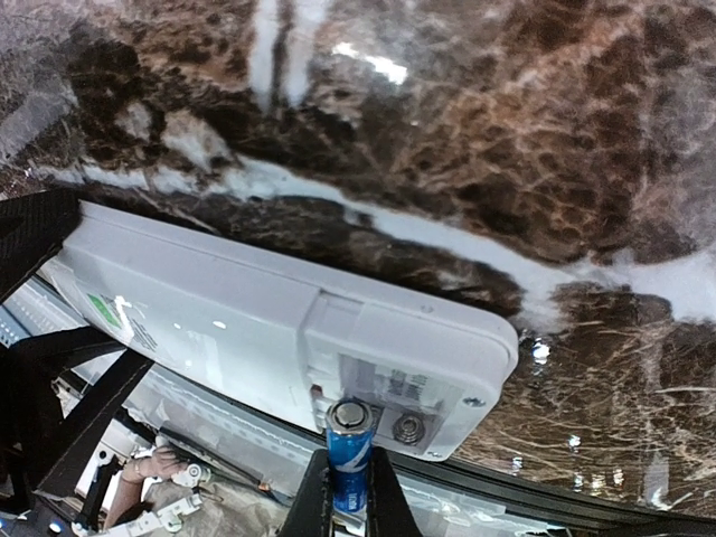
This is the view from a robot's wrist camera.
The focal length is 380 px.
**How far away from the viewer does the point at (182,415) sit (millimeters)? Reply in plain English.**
Relative to the camera, the point at (182,415) sits at a depth of 277 millimeters.

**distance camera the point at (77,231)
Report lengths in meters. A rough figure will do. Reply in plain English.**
Measured from the camera, the point at (77,231) is 0.08 meters away.

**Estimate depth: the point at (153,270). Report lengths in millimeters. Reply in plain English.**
From the lens, the point at (153,270) is about 68 millimeters away.

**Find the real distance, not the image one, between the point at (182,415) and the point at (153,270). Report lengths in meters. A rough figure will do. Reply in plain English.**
The distance of the point at (182,415) from the point at (153,270) is about 0.26 meters.

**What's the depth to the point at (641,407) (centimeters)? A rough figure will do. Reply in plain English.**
The estimated depth of the point at (641,407) from the camera is 7 centimeters.

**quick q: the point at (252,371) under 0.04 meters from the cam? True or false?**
false

